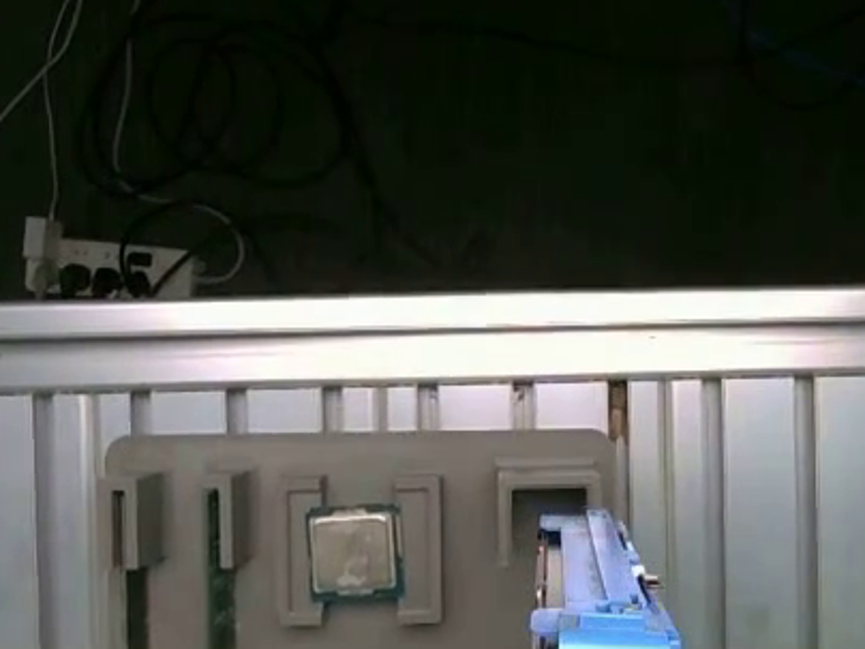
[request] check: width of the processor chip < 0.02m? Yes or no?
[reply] No
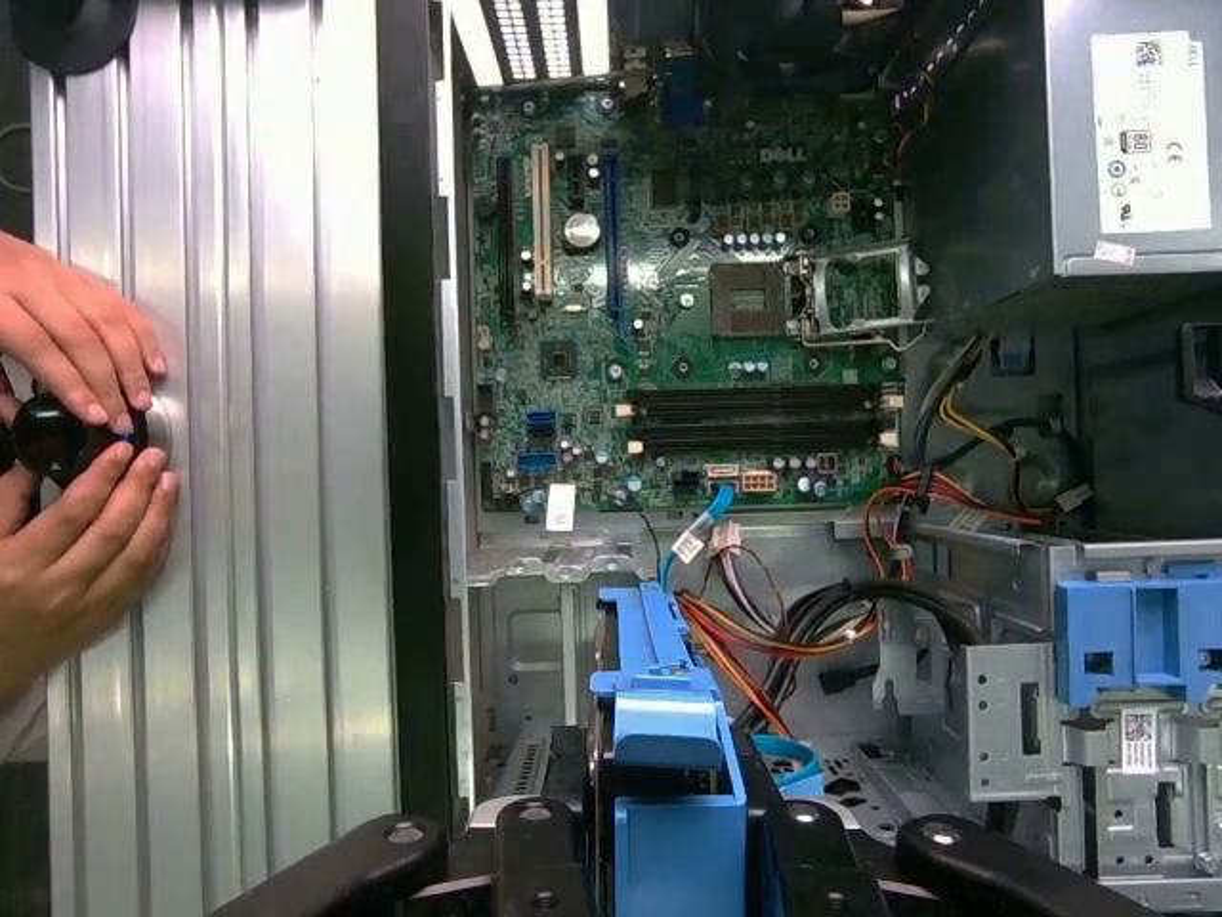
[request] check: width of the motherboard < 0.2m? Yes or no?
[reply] No
